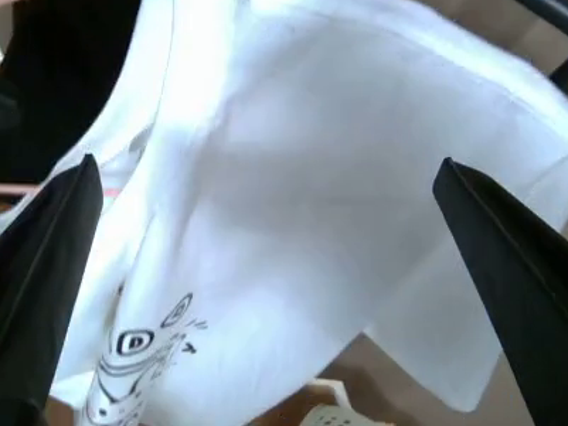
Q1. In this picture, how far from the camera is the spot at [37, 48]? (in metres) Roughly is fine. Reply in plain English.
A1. Maybe 0.53 m.

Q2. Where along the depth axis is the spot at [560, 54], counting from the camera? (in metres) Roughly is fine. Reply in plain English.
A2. The spot at [560, 54] sits about 0.62 m away.

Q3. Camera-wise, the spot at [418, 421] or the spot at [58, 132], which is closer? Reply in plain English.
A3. The spot at [58, 132] is the nearer one.

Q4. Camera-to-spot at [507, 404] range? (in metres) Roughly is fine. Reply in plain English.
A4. The spot at [507, 404] sits about 1.04 m away.

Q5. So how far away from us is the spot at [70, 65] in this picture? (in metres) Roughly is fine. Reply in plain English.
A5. I'd say 0.55 m.

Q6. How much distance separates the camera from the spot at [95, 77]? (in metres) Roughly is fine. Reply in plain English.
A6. It's about 0.55 m away.

